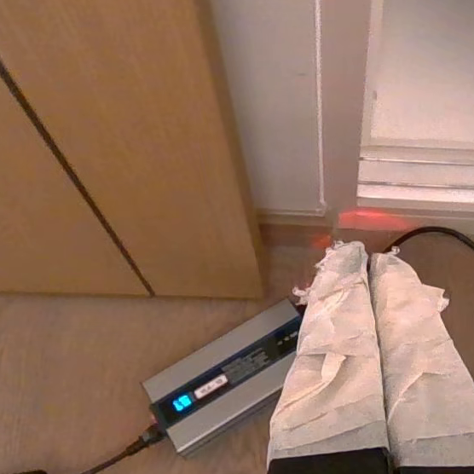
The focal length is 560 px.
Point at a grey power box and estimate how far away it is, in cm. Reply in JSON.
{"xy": [223, 383], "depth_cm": 69.5}
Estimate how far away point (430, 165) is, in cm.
81.2
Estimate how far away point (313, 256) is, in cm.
82.9
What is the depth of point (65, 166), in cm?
52.6
